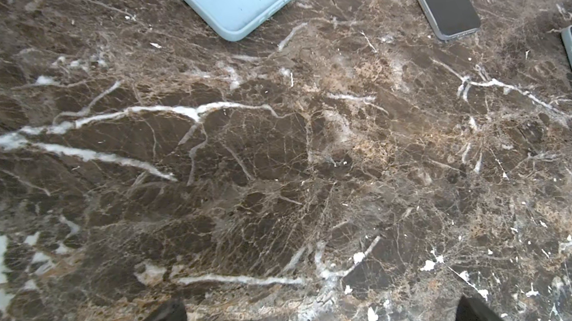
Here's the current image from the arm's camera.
Q1. Is it true that the bare dark phone at pixel [451, 14] is anywhere but the right half of the image?
A1. no

Q2. If the goal is to get the bare dark phone at pixel [451, 14] nearer the photo's vertical midline, should I tap its left or right side?
A2. right

